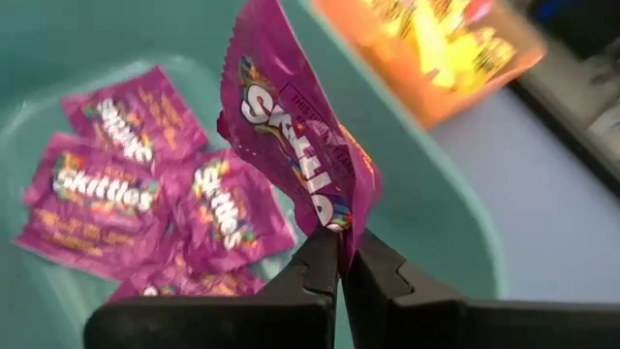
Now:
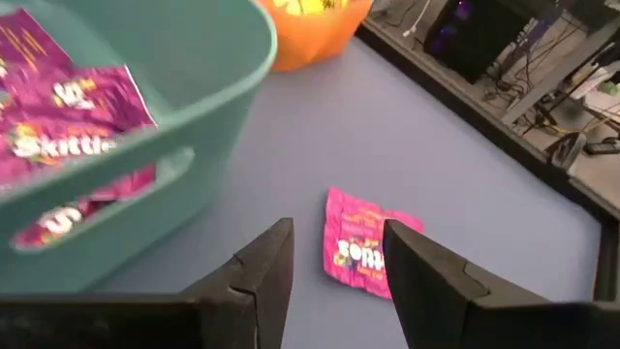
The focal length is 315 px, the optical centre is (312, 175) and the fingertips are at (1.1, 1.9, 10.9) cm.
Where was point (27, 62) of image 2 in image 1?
[169, 141]
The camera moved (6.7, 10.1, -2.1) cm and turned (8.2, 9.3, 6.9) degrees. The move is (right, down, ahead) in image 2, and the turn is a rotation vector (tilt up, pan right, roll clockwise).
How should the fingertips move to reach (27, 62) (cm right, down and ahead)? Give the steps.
In image 1: (169, 141)
Lens distortion: small
With the camera's turn undone = (169, 141) rotated by (-8.2, -9.3, -6.9) degrees = (101, 207)
Parallax in y = 207 - 62 = 145 px
Pixels from centre = 207 - 175 = 32 px
Depth = (focal length · move down - pixels from centre · move ahead) / parallax = (315 · 10.1 - 32 · (-2.1)) / 145 = (3181.5 - (-67.2)) / 145 = 3248.7 / 145 = 22.4 cm
Right of the camera ≈ -20.5 cm
Down from the camera ≈ -8.1 cm
Offset = (right, down, depth) - fingertips = (-20.5, -8.1, 22.4) - (1.1, 1.9, 10.9) = (-21.6, -10.0, 11.5) cm
Between the fingers? no
